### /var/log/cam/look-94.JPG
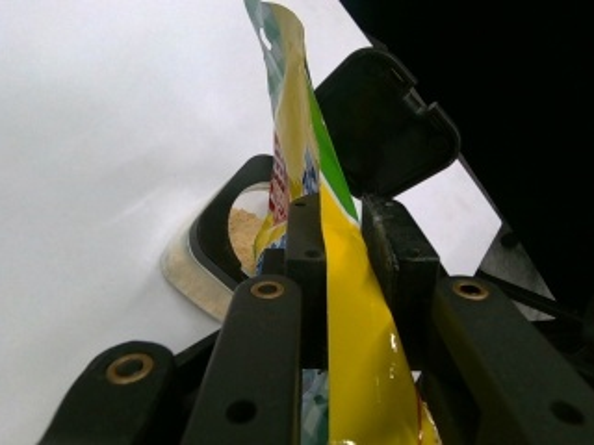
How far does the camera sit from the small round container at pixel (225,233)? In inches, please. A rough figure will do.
8 inches

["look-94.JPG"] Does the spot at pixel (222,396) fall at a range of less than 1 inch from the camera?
no

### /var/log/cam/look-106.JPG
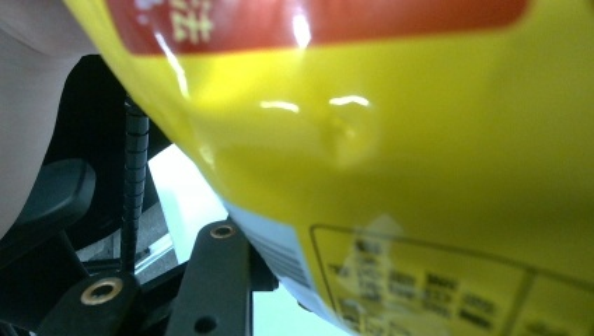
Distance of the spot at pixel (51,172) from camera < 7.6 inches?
no

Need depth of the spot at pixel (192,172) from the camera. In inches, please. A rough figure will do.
14 inches

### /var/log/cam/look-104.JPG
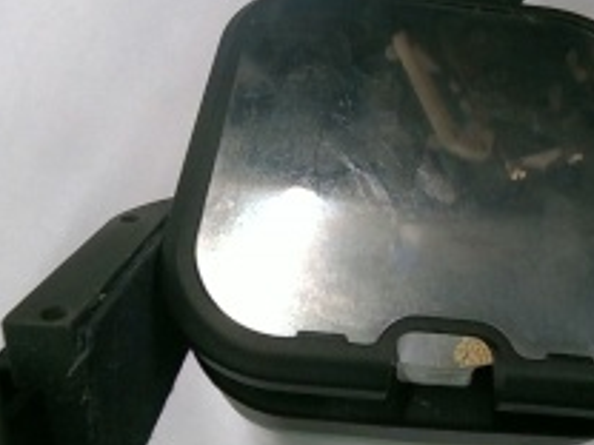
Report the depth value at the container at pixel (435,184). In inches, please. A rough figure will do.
3 inches

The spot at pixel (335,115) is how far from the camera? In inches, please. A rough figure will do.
4 inches

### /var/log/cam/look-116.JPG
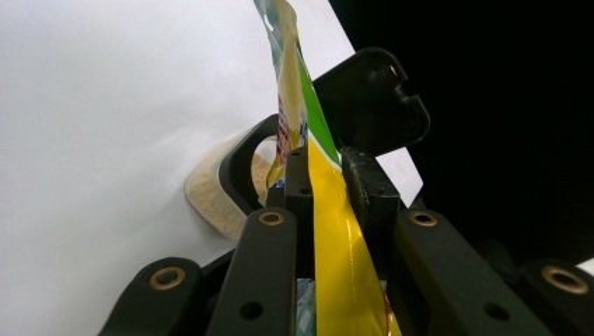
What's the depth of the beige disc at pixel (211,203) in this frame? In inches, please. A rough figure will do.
9 inches

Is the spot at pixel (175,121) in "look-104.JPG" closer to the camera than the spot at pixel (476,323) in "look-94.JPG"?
no

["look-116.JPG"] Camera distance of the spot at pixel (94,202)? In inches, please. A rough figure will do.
8 inches

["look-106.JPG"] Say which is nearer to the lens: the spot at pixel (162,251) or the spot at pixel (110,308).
the spot at pixel (110,308)

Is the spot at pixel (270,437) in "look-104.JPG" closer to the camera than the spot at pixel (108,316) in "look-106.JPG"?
no

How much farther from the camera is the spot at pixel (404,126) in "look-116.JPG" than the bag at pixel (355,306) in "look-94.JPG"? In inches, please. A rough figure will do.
5 inches

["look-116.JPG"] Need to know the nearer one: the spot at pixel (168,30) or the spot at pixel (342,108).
the spot at pixel (342,108)

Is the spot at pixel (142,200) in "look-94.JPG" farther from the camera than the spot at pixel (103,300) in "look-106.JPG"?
yes

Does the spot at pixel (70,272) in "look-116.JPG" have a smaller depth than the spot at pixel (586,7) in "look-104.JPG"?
yes

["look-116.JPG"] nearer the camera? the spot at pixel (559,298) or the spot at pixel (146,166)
the spot at pixel (559,298)

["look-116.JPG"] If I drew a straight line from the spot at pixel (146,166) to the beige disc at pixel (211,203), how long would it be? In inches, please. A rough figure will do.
2 inches

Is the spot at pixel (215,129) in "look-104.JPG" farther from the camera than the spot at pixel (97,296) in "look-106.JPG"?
yes

